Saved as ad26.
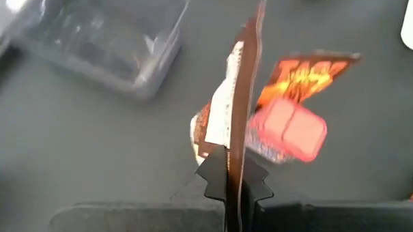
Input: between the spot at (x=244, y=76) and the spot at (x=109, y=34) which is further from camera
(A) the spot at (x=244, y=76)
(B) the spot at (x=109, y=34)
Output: B
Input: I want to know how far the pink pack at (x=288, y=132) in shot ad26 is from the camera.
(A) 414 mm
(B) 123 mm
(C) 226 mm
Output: C
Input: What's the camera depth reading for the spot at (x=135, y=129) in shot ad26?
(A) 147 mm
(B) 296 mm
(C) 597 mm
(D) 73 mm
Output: B
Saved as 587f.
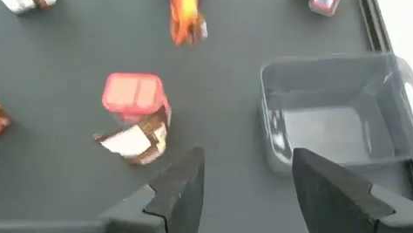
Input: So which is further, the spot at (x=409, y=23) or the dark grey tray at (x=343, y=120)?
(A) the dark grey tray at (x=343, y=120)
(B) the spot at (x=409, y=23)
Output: B
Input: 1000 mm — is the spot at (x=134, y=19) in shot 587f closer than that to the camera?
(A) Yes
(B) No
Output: A
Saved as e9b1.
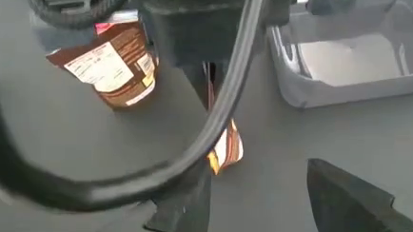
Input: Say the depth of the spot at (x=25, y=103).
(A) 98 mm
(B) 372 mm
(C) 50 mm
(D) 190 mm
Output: B
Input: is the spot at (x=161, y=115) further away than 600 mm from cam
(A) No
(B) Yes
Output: A
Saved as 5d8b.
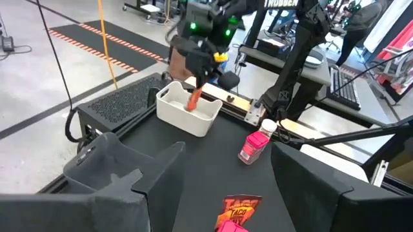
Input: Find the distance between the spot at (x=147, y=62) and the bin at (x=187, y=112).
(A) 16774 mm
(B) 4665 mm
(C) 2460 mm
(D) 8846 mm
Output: C
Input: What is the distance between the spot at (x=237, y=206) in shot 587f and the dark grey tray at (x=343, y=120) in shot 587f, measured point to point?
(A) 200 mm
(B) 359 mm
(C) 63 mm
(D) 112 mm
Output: A
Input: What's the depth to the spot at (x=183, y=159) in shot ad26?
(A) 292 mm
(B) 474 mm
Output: A
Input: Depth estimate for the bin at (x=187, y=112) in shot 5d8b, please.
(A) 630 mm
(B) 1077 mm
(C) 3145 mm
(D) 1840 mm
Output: A
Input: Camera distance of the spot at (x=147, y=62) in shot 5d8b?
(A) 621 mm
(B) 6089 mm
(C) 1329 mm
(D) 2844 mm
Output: D
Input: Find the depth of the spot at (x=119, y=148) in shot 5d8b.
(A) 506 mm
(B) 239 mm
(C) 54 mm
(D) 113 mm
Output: A
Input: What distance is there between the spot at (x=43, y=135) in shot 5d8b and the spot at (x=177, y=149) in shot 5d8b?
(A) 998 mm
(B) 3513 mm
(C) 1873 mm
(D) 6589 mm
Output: C
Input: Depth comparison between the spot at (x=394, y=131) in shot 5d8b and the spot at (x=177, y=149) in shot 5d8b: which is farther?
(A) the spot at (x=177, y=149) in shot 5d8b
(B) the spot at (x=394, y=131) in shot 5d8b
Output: B
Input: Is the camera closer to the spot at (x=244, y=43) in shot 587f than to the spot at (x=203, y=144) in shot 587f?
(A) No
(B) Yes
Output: A
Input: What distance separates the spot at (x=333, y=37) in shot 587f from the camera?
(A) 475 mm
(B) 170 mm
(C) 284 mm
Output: A
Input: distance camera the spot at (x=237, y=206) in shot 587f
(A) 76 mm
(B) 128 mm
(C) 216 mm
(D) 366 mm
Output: D
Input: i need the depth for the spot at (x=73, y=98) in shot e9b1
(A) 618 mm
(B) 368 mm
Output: B
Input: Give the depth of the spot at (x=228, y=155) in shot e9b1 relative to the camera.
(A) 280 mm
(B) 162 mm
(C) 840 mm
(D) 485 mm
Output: A
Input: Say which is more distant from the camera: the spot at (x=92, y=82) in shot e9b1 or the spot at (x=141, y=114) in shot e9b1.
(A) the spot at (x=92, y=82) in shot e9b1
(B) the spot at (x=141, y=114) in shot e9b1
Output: B
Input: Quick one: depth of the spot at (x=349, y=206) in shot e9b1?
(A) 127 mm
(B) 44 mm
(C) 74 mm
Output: C
